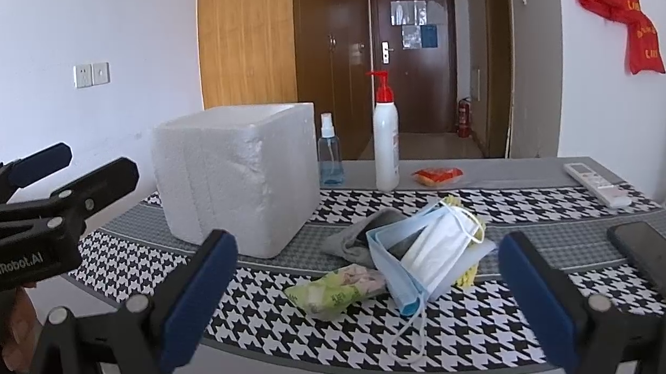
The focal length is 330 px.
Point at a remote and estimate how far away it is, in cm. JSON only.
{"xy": [594, 182], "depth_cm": 46.1}
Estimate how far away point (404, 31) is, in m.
3.82
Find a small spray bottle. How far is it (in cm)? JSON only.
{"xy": [330, 153], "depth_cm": 57.8}
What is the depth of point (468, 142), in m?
3.56
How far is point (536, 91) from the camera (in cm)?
162.7
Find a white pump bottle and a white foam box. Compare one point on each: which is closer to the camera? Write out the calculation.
White pump bottle: at (386, 144), depth: about 52.9 cm
White foam box: at (240, 182), depth: about 33.5 cm
Depths: 33.5 < 52.9
Answer: white foam box
